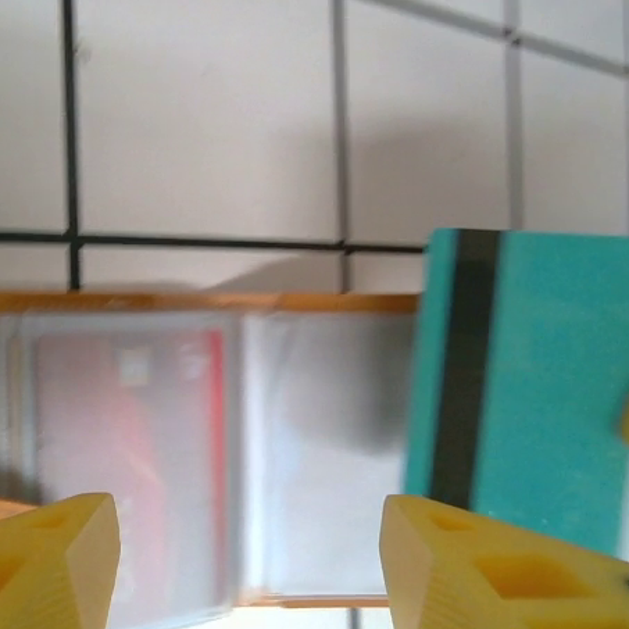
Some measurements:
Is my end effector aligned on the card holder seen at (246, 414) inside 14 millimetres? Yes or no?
No.
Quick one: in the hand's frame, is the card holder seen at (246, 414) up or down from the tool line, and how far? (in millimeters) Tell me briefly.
Move the gripper 34 millimetres down.
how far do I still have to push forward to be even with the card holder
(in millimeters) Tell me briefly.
About 76 millimetres, forward only.
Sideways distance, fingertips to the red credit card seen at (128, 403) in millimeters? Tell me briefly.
34 millimetres to the left, roughly.
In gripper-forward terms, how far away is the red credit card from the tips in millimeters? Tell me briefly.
Close to 60 millimetres.
